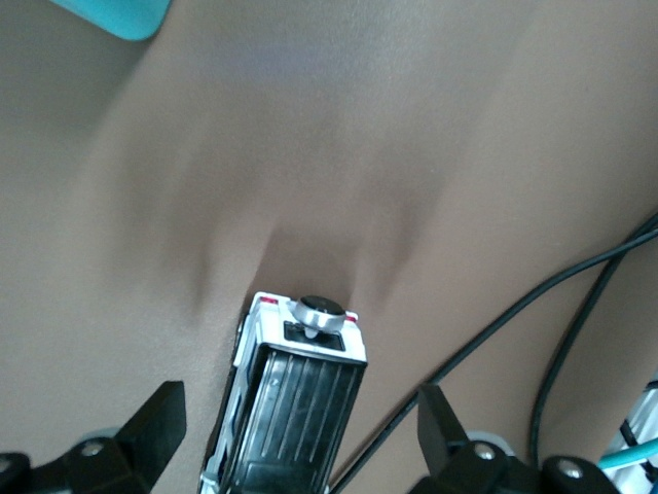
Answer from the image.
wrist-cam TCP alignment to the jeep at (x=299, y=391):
0.002 metres to the left, 0.004 metres up
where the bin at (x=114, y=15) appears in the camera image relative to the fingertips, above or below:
Above
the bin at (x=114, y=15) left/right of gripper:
Left
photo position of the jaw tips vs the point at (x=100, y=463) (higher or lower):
Higher
